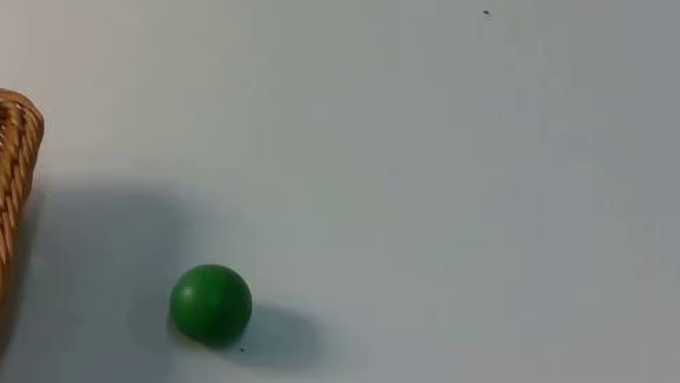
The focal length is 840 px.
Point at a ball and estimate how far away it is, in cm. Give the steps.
Location: (211, 303)
Edge pixels: (174, 285), (248, 322)
Size in pixels = sqrt((248 - 174)^2 + (322 - 285)^2) = 83 px
Physical size ≈ 4.3 cm
Depth = focal length * physical size / size in pixels = 840 * 4.3 / 83 = 43.5 cm
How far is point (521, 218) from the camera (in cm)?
52.1
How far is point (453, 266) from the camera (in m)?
0.495
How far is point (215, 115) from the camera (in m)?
0.584
